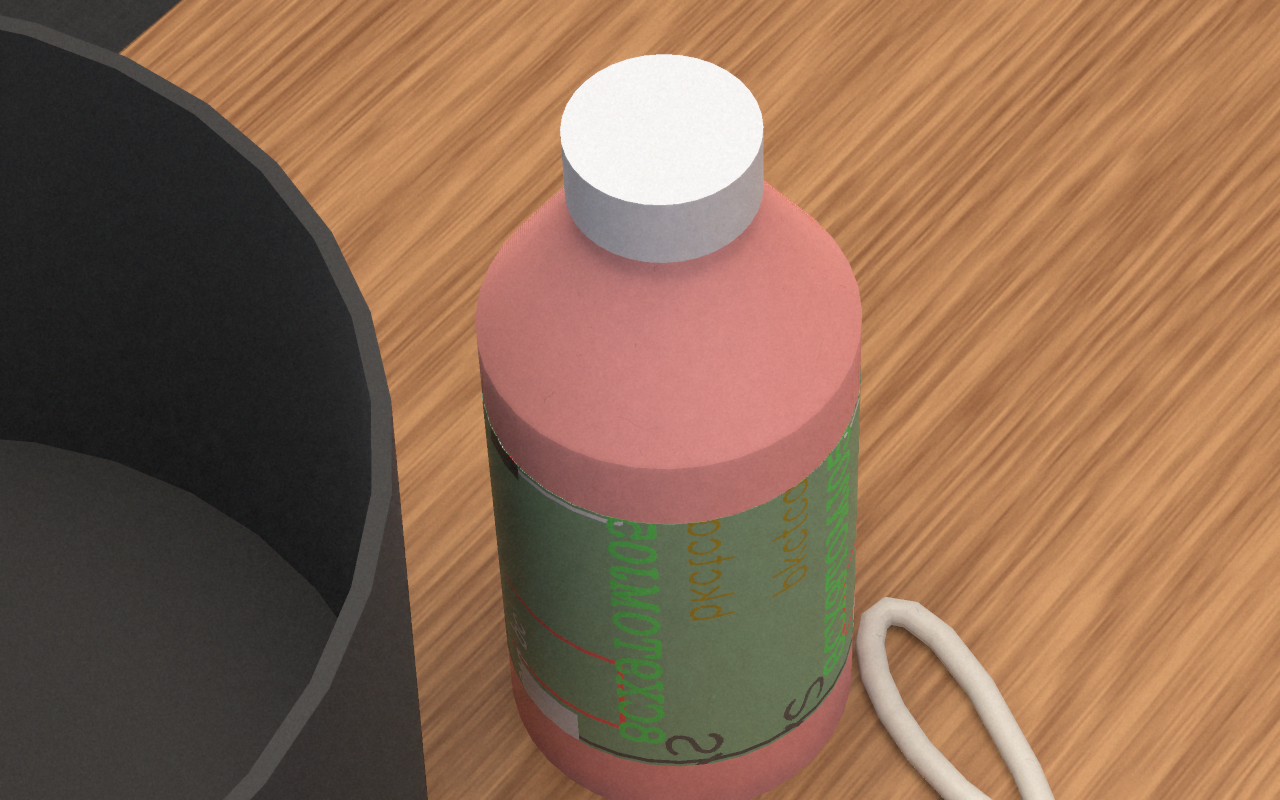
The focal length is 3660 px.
What's the distance from my viewpoint to the bottle @ (673, 448)?

The bottle @ (673, 448) sits about 55.5 centimetres away.

What's the distance from my viewpoint to the spot at pixel (725, 187)?

The spot at pixel (725, 187) sits about 53.3 centimetres away.

What's the distance from my viewpoint to the spot at pixel (603, 100)?

The spot at pixel (603, 100) sits about 54.4 centimetres away.

What's the distance from my viewpoint to the spot at pixel (215, 653)?

The spot at pixel (215, 653) sits about 65.2 centimetres away.

What's the distance from my viewpoint to the spot at pixel (727, 284)?

The spot at pixel (727, 284) sits about 54.8 centimetres away.

What's the distance from my viewpoint to the spot at pixel (1230, 440)?

The spot at pixel (1230, 440) sits about 68.0 centimetres away.

